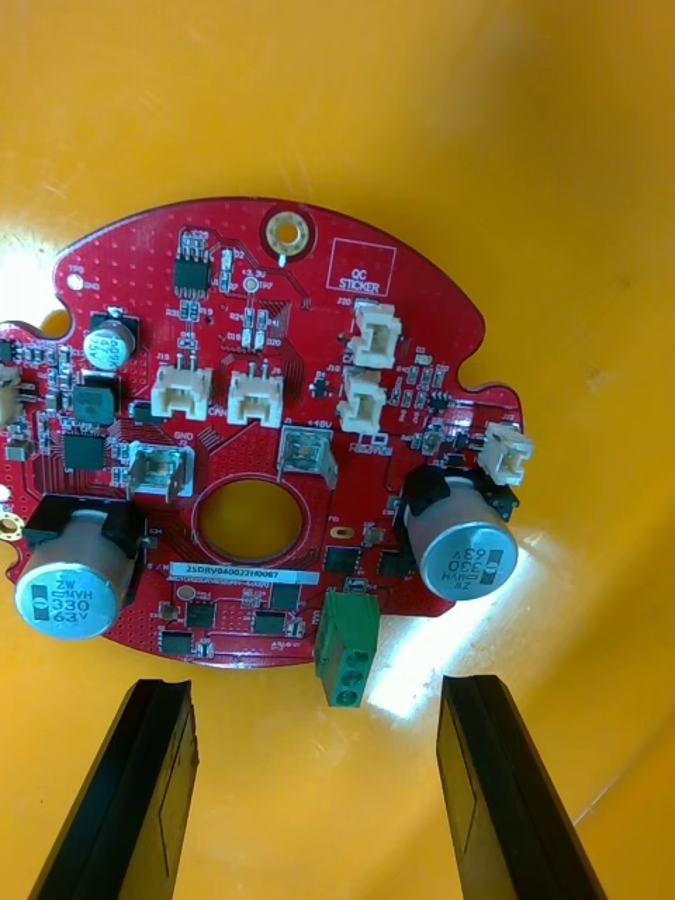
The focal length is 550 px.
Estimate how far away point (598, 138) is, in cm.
9.3
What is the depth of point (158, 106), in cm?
8.5
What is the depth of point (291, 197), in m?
0.092
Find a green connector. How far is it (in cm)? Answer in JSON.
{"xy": [345, 644], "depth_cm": 9.8}
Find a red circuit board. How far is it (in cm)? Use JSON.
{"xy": [308, 311], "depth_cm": 8.4}
